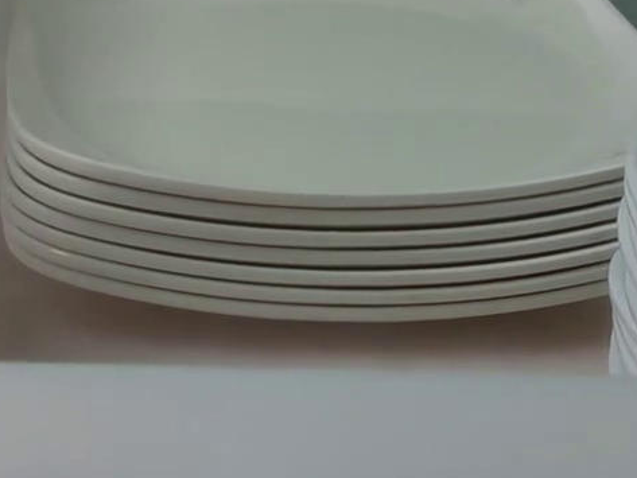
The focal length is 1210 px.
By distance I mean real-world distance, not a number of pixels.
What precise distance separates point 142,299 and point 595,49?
217 millimetres

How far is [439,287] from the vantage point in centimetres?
38.6

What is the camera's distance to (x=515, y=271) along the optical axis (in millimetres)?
387

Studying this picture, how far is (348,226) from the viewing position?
37.1 cm

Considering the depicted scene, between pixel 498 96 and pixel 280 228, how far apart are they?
5.55 inches

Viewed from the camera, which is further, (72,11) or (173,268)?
(72,11)

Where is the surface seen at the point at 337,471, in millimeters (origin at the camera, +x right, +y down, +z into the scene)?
(2, 28, 143)

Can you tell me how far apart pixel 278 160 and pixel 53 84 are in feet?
0.282

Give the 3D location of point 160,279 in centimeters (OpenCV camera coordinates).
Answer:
(-4.9, 1.3, 38.0)

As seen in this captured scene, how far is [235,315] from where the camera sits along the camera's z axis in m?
0.413

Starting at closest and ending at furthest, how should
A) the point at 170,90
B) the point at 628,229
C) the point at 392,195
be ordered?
the point at 628,229, the point at 392,195, the point at 170,90

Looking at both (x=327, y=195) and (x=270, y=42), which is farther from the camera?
(x=270, y=42)

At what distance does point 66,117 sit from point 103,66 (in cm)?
5.8

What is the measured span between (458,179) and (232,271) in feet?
0.306

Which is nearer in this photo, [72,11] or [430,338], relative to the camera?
[430,338]

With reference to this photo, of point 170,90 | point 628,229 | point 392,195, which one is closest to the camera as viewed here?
point 628,229

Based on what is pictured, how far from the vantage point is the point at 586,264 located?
0.391 metres

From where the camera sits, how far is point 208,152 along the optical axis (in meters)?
0.437

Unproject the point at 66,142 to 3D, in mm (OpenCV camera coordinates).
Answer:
(-80, -31, 388)

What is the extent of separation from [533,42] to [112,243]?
8.62 inches

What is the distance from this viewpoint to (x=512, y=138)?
1.452 ft

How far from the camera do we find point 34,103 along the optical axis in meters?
0.410

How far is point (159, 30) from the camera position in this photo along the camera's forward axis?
50.9cm
